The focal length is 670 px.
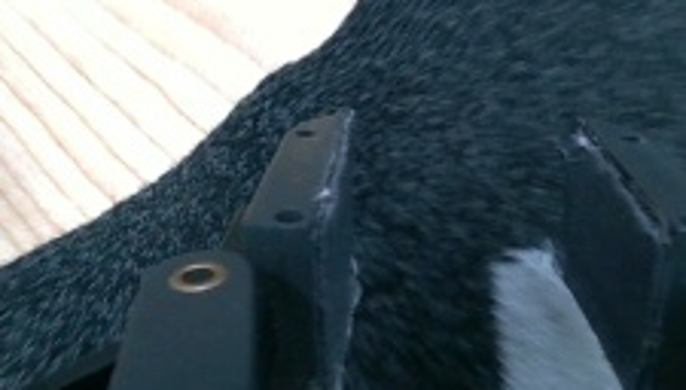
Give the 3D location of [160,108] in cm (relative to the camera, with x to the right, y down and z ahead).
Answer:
(-4.2, -2.0, 15.7)

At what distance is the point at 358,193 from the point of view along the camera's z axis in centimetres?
11.3

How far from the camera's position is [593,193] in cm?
9.0

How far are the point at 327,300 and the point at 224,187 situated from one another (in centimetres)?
4.7

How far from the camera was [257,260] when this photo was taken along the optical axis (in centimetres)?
7.5

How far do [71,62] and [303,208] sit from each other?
4.39 inches

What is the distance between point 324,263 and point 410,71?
0.075m

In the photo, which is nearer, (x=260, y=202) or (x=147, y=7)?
(x=260, y=202)

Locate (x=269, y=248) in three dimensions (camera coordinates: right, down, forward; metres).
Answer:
(-0.008, 0.006, 0.075)

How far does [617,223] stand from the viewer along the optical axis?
8.1 centimetres

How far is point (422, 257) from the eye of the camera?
0.337ft

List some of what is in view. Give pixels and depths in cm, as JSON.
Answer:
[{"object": "sock", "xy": [525, 41], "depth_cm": 14.4}]

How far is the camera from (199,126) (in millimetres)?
154

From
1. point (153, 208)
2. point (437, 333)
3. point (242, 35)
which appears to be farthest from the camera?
point (242, 35)

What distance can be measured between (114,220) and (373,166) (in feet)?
0.162

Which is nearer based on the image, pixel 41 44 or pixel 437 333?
pixel 437 333

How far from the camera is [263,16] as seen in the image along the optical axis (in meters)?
0.168

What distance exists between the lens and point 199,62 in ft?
0.534
